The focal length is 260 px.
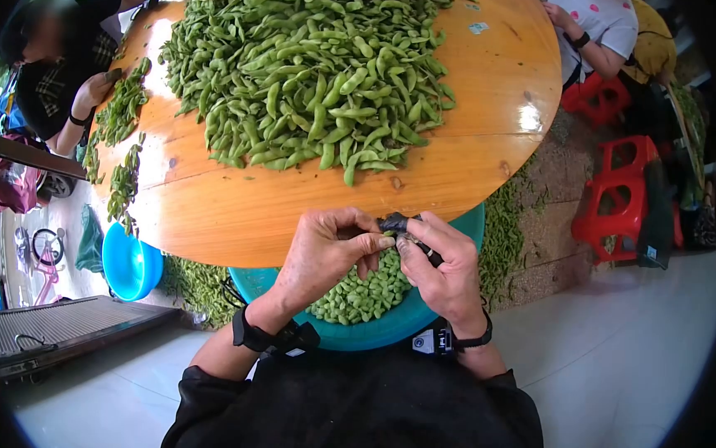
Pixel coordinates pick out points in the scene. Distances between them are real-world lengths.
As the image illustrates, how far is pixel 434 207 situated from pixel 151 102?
1.677ft

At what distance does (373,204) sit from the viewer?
11.93 inches

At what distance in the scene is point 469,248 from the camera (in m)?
0.218

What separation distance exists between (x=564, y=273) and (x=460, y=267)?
1447 millimetres

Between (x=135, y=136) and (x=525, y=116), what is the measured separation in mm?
658

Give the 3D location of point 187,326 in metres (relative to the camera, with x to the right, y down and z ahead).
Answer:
(-0.841, 0.524, 0.982)

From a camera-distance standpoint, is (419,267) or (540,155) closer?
(419,267)

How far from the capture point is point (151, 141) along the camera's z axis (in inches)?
11.95

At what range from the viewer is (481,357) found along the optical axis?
278mm

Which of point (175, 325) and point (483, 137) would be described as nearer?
point (483, 137)

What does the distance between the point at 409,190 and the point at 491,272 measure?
3.203ft

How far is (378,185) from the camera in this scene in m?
0.302

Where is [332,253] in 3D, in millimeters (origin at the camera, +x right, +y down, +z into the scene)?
(-23, 27, 229)

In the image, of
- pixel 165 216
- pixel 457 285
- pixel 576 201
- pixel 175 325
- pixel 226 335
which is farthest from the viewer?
pixel 576 201

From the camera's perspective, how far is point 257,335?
0.800 ft

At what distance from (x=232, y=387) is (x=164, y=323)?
44.11 inches

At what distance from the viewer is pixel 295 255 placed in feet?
0.762

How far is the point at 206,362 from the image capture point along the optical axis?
241mm

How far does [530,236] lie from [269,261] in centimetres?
126.8

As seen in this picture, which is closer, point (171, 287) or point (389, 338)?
point (389, 338)

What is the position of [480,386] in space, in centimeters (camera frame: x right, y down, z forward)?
(15.3, 20.2, 24.0)

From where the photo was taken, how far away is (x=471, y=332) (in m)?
0.246

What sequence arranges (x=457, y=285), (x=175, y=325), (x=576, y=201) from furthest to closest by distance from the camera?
(x=576, y=201)
(x=175, y=325)
(x=457, y=285)
